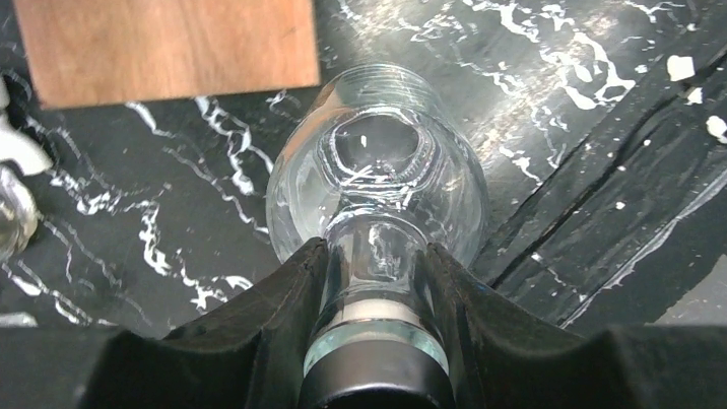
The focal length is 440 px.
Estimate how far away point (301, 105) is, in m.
0.342
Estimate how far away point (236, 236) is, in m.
0.370
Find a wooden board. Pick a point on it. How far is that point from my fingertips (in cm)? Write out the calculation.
Where the fingertips would meet: at (376, 246), depth ≈ 14.9 cm
Wooden board: at (155, 21), depth ≈ 32.0 cm
Forward = object depth − fingertip depth = 32.0 − 14.9 = 17.1 cm
Right of the fingertips ≈ -16.5 cm
Down from the fingertips ≈ -14.4 cm
Total distance = √(forward² + right² + down²) = √(17.1² + (-16.5)² + (-14.4)²) = 27.8 cm
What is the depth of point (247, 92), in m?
0.337
